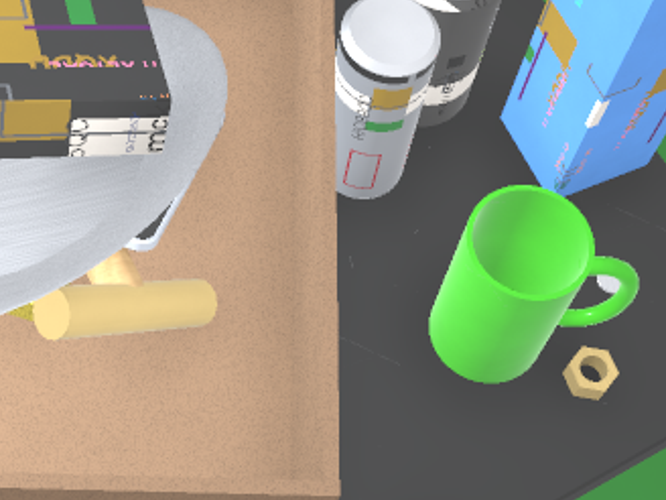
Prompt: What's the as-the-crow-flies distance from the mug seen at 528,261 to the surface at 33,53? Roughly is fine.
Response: 30 cm

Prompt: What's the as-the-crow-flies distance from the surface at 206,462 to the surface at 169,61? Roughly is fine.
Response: 21 cm

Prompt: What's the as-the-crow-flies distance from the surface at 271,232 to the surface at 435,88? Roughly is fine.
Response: 13 cm

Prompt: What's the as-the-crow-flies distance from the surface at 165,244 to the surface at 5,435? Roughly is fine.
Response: 14 cm

